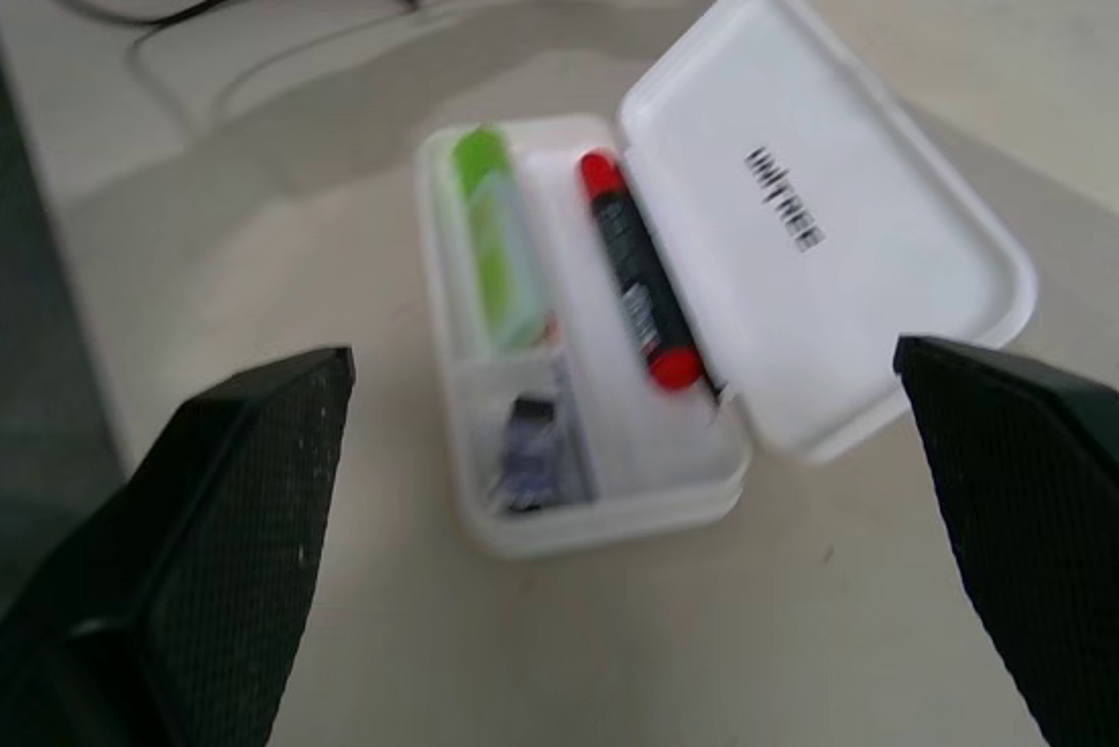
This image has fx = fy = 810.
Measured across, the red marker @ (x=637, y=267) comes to 17 millimeters.
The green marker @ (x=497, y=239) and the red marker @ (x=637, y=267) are 49 millimeters apart.
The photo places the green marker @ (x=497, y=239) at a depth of 275 millimeters.
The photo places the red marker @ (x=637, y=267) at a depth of 276 millimeters.
